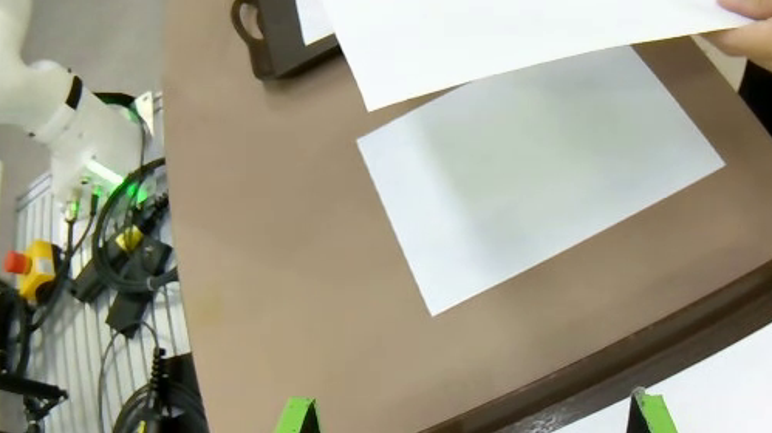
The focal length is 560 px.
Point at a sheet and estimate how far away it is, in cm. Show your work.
Position in the image: (505, 172)
Edge pixels: (393, 227), (667, 93)
Size in pixels = sqrt((667 - 393)^2 + (227 - 93)^2) = 305 px
Real size: about 29.4 cm
Depth = focal length * real size / size in pixels = 560 * 29.4 / 305 = 54.0 cm
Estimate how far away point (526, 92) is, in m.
0.538
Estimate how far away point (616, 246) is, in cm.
46.1
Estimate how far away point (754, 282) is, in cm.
40.2
